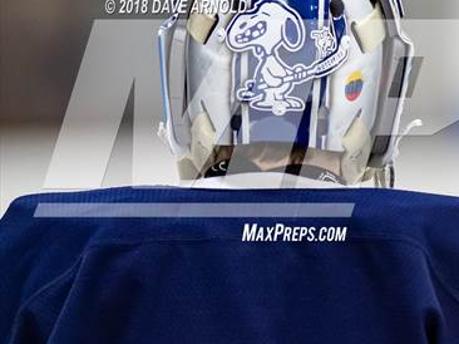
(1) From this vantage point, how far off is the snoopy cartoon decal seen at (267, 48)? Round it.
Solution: around 2.1 metres
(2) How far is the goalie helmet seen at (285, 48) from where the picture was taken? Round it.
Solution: around 2.1 metres
